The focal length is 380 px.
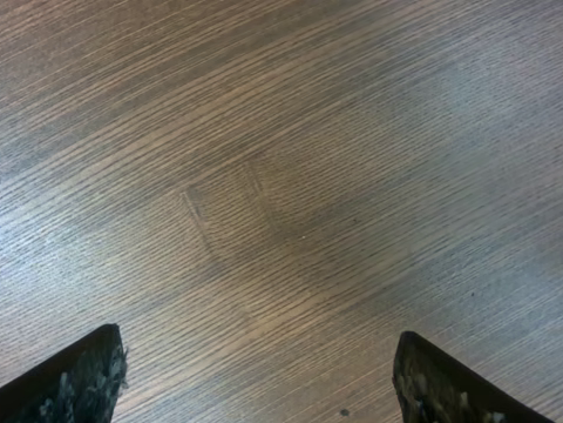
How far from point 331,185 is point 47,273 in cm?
15.8

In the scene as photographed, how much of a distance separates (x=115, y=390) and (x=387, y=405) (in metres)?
0.199

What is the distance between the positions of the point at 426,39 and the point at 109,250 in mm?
210

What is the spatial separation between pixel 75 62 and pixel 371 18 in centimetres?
15.7

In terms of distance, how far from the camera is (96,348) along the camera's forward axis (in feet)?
0.264

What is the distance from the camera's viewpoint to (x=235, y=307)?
8.35 inches

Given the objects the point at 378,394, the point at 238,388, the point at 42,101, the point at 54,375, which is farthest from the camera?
the point at 378,394

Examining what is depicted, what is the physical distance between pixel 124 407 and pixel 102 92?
169mm

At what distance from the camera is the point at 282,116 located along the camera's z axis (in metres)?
0.206

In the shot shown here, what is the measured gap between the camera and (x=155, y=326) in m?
0.204

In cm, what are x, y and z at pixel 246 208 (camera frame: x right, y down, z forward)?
(-1.9, -0.2, 20.8)

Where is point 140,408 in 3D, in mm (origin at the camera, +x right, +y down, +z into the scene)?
(-79, 110, 207)

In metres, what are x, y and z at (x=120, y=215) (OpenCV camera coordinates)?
(-0.084, 0.002, 0.194)

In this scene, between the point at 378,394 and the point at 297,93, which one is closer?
the point at 297,93

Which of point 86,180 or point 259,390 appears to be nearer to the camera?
point 86,180

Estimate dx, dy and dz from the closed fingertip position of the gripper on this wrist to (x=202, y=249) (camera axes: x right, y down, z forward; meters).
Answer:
(-0.038, -0.013, 0.110)

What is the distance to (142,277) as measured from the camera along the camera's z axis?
200 millimetres

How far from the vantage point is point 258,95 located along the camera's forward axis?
0.664 feet

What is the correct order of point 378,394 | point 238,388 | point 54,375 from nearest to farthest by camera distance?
point 54,375 → point 238,388 → point 378,394

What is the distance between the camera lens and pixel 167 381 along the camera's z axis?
20.9 cm

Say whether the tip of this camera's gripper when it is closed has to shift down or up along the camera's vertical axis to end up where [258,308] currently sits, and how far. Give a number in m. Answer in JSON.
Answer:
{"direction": "down", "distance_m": 0.021}

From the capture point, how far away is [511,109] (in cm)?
23.5

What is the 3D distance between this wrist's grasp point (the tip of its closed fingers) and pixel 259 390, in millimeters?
144

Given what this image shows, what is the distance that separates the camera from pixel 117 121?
18.9cm

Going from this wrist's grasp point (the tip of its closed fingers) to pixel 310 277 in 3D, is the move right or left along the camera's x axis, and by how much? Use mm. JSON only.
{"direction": "right", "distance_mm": 22}
